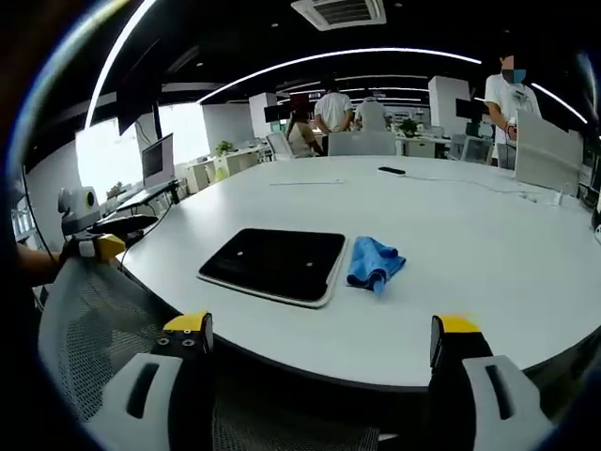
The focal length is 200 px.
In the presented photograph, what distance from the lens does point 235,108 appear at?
5.470m

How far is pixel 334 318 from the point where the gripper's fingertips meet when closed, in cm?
8.5

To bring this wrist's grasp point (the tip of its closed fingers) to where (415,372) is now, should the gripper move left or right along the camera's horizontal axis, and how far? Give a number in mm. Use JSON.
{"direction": "right", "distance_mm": 82}

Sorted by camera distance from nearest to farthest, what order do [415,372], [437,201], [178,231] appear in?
[415,372] → [437,201] → [178,231]

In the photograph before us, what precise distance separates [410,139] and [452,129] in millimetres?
3517

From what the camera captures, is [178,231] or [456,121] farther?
[456,121]

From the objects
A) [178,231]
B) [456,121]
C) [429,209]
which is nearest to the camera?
[429,209]

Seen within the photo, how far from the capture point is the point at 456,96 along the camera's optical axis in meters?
3.604

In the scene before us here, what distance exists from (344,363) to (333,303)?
3.04 inches

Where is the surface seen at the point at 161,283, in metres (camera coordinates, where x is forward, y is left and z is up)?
(0.281, 0.282, -0.103)

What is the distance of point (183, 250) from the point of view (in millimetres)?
379

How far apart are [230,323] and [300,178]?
0.652m

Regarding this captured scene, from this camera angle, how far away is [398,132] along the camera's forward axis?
2.788 meters

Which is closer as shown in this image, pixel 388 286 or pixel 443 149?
pixel 388 286

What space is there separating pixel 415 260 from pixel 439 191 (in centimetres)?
35.9

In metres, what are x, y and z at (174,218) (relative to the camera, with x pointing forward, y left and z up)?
(0.594, 0.499, 0.035)

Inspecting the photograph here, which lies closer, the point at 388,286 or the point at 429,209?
the point at 388,286

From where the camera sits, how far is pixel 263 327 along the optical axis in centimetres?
19.9

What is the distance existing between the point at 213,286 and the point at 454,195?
608 mm

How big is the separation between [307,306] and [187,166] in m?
5.256

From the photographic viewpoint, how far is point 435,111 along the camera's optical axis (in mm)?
4358

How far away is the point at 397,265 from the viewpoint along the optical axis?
0.816 feet

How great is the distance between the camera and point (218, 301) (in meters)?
0.240

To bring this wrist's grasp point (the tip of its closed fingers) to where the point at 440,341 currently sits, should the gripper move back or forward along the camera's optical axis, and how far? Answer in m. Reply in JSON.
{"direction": "back", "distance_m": 0.060}

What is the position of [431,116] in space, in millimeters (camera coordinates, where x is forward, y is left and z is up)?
(4683, -3829, 3570)

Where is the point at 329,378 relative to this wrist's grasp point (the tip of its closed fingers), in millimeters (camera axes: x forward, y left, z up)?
(12, -5, -80)

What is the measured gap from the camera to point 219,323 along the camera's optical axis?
0.674ft
